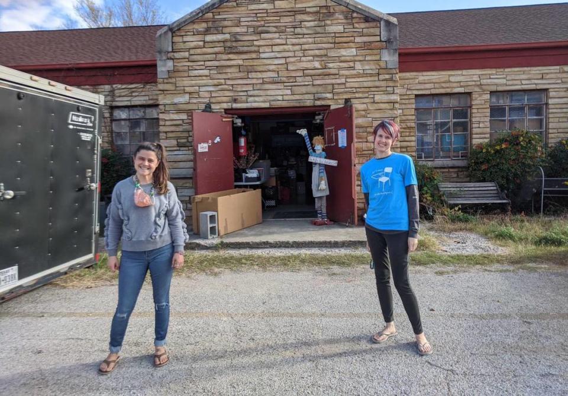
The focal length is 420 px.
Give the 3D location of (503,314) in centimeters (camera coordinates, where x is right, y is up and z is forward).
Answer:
(220, -116, 417)

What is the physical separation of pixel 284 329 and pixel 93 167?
11.0ft

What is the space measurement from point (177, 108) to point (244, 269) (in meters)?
4.45

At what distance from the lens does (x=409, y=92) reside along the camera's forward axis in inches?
433

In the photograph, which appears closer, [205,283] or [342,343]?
[342,343]

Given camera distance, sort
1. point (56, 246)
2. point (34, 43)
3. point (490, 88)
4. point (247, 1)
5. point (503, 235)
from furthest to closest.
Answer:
point (34, 43) > point (490, 88) > point (247, 1) > point (503, 235) > point (56, 246)

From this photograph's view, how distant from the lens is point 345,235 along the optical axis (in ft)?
25.1

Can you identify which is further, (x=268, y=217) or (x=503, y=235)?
(x=268, y=217)

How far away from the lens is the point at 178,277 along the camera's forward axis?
575cm

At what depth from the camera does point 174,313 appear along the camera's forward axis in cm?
441

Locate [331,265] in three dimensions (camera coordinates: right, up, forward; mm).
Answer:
(709, -1000, 6203)

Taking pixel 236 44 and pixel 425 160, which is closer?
pixel 236 44

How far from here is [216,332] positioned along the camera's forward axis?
12.8ft

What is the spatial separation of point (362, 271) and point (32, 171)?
4.25 metres

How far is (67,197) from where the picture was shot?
16.5 ft

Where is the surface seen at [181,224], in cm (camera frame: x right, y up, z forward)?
(-82, -21, 331)

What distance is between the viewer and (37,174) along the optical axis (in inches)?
179

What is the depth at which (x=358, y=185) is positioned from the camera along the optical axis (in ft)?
29.1

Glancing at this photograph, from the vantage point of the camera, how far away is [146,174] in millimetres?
3160

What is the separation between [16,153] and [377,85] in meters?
6.79

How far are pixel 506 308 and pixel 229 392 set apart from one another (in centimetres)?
305

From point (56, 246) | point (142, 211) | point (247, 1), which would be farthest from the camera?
point (247, 1)

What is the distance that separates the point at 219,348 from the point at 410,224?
191cm
